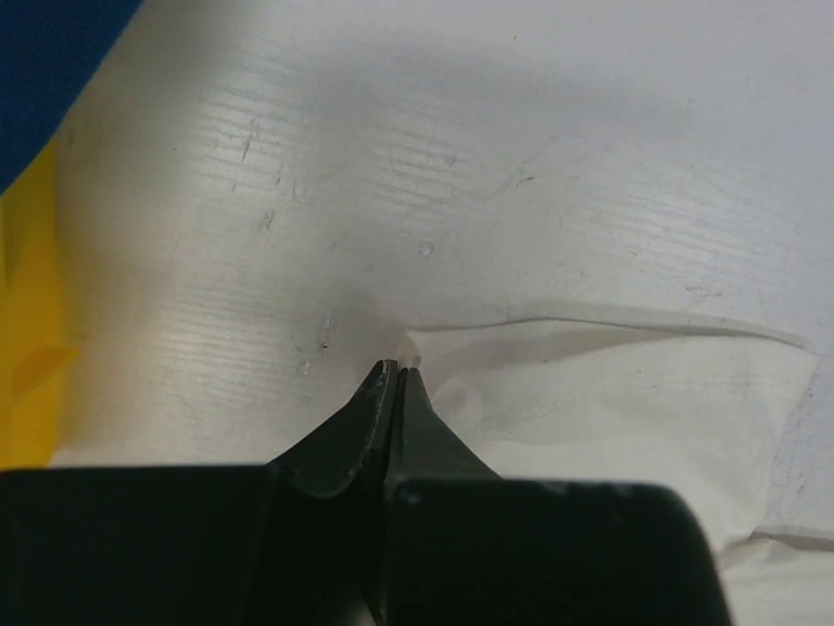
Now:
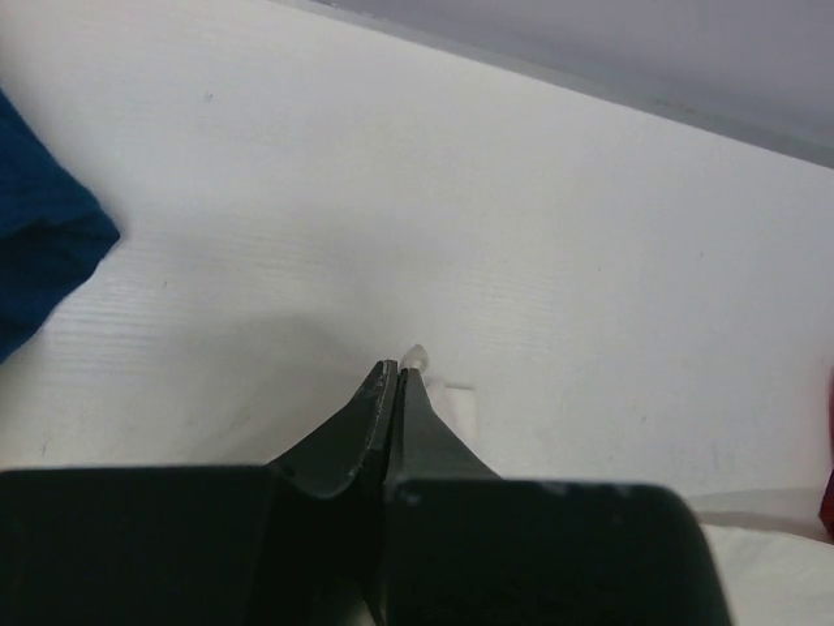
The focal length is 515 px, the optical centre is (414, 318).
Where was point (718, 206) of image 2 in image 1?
out of view
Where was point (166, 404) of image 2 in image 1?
[431, 112]
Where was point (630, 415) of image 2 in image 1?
out of view
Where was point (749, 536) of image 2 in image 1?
out of view
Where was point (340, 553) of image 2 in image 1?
on the gripper
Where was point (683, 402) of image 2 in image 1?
out of view
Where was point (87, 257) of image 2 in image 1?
out of view
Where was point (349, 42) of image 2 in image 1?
out of view
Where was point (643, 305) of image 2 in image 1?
out of view
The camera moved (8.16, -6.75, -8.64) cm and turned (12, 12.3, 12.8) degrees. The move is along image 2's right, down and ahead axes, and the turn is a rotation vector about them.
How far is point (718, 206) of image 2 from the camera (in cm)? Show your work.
Same point in image 1: out of view, so can't triangulate
Depth by eye ≈ 39.0 cm
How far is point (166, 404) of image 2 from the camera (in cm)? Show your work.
Same point in image 1: (431, 112)
Lens distortion: small
Without the rotation = (431, 112) rotated by (-12, -12.3, -12.8) degrees = (289, 239)
Shift in y = 239 - 404 = -165 px
Pixels from centre = 239 - 318 = -79 px
Depth = (focal length · move down - pixels from centre · move ahead) / shift = (515 · (-6.75) - (-79) · (-8.64)) / (-165) = (-3476.25 - 682.56) / (-165) = -4158.81 / (-165) = 25.2 cm
